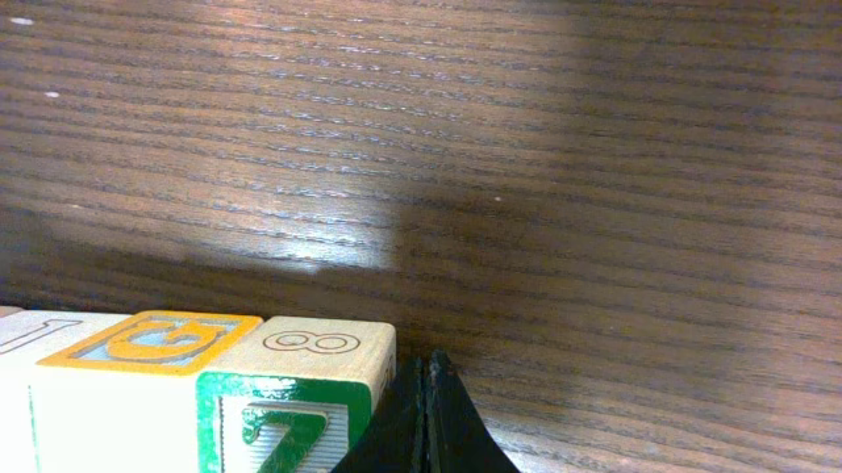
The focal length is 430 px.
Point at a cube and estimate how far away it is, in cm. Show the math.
Position in the image: (291, 388)
Endpoints: (198, 394), (379, 394)
Apparent size = 379 − 198 = 181 px
Physical size ≈ 3.0 cm
Distance = focal length × physical size / apparent size = 430 × 3.0 / 181 = 7.1 cm
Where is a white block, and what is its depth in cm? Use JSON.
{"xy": [40, 333], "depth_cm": 8.8}
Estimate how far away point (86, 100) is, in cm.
9.9
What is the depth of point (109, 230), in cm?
10.2
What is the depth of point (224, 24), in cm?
9.4
